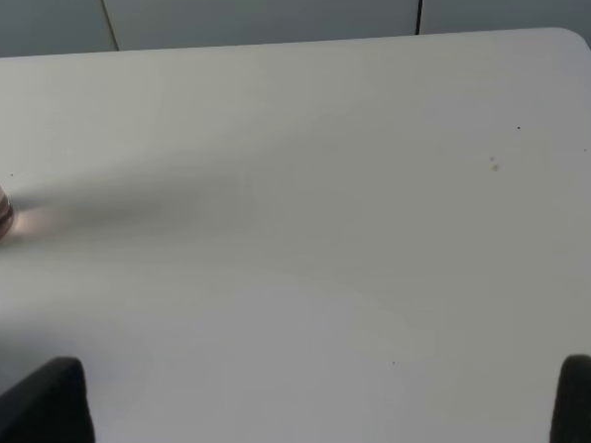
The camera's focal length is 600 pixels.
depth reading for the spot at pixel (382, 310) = 17 in
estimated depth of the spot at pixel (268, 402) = 15 in
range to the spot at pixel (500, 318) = 17 in
